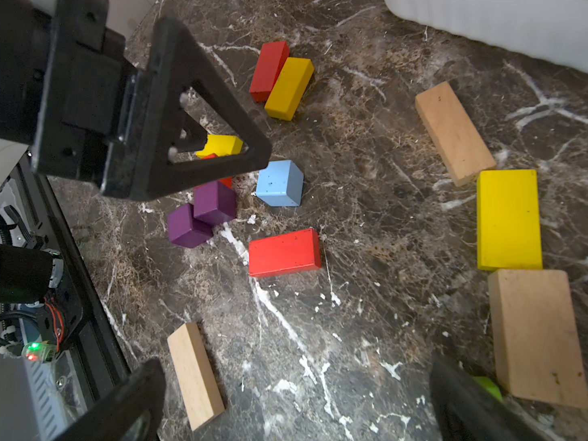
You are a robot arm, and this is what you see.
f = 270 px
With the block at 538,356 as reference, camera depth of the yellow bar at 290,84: farther.
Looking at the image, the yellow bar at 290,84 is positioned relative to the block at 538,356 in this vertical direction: up.
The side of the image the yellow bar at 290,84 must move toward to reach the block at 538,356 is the right.
